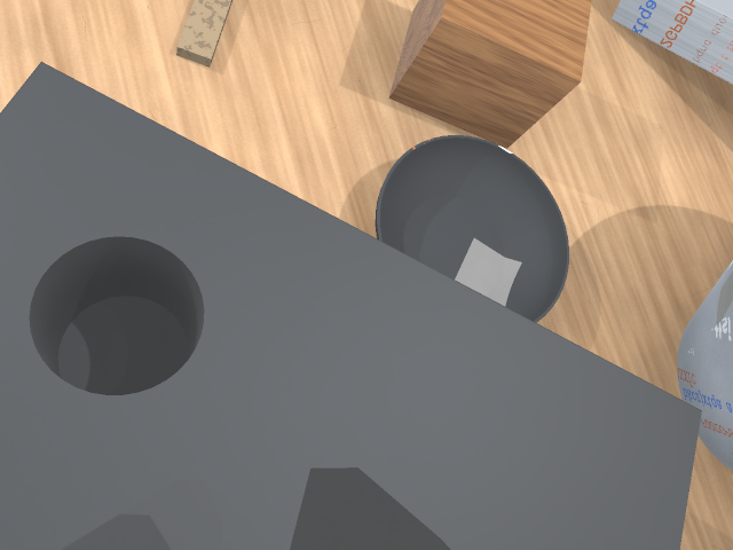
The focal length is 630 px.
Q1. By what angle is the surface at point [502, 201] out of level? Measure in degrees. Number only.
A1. 37

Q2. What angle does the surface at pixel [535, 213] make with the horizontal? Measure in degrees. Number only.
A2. 52

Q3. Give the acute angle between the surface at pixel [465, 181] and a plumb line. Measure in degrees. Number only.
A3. 54

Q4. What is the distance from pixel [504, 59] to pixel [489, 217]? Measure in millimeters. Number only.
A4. 63

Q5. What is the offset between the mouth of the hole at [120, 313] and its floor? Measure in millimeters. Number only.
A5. 51

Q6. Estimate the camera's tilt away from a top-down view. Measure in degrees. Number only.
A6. 26

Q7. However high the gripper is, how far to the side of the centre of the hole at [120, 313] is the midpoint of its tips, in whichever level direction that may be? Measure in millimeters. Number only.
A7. 38

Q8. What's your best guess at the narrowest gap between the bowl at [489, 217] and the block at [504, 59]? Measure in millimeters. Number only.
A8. 16

